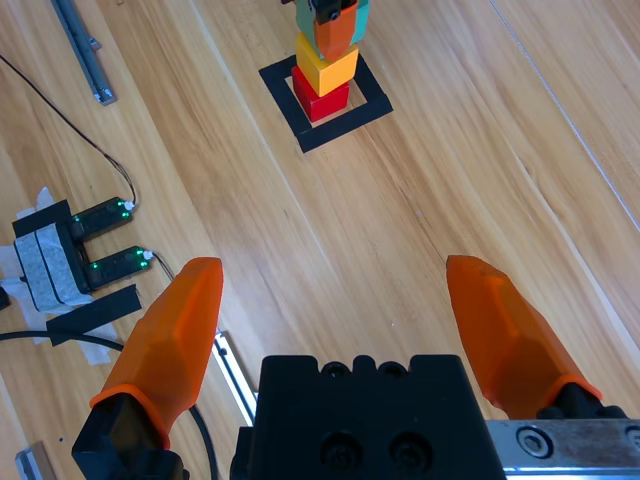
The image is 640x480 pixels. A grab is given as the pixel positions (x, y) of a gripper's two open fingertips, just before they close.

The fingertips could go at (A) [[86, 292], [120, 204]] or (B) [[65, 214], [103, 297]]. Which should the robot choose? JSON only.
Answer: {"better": "B", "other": "too_narrow"}

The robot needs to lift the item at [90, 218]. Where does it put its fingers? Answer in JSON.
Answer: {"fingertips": [[72, 209], [107, 294]]}

